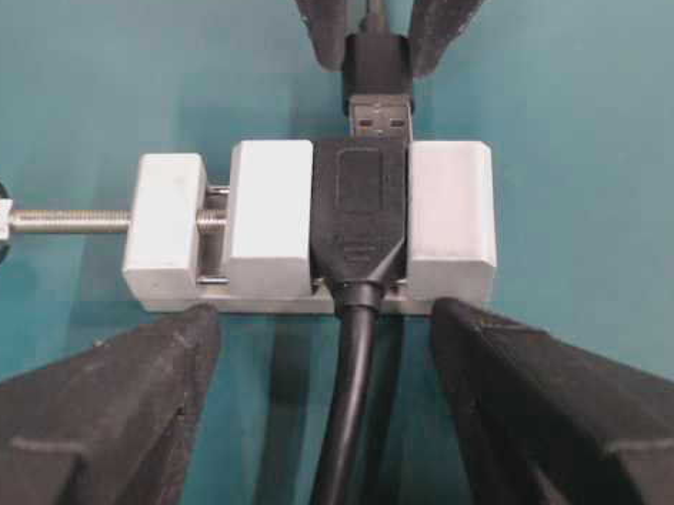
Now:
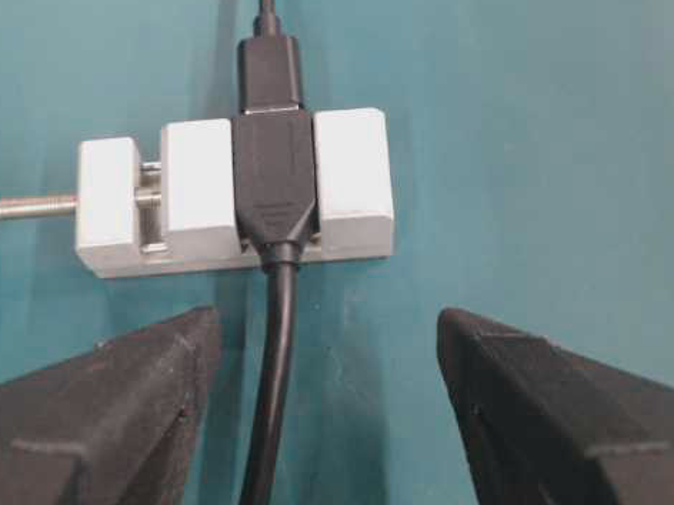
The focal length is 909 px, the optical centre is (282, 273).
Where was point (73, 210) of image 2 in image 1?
[125, 229]
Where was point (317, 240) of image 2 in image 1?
[401, 287]
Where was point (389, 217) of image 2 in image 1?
[489, 264]
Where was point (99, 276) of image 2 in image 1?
[146, 308]
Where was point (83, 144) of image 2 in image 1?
[144, 157]
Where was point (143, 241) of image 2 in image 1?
[200, 271]
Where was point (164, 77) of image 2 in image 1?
[241, 97]
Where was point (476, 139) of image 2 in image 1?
[589, 190]
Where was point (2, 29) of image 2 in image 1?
[71, 34]
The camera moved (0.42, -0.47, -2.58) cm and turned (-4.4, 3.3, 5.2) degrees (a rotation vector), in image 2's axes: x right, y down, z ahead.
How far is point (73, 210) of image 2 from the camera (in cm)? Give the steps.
Same point in image 1: (125, 229)
Lens distortion: small
Without the rotation = (125, 229) rotated by (4.4, -3.3, -5.2) degrees = (63, 175)
Parallax in y = 175 - 210 = -35 px
Pixels from centre = 175 - 273 = -98 px
Depth = (focal length * move down - pixels from centre * move ahead) / parallax = (909 * (-0.47) - (-98) * (-2.58)) / (-35) = (-427.23 - 252.84) / (-35) = -680.07 / (-35) = 19.4 cm
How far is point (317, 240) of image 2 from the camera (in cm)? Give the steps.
Same point in image 1: (401, 287)
Lens distortion: small
Without the rotation = (401, 287) rotated by (4.4, -3.3, -5.2) degrees = (346, 209)
Parallax in y = 209 - 240 = -31 px
Pixels from centre = 209 - 273 = -64 px
Depth = (focal length * move down - pixels from centre * move ahead) / parallax = (909 * (-0.47) - (-64) * (-2.58)) / (-31) = (-427.23 - 165.12) / (-31) = -592.35 / (-31) = 19.1 cm
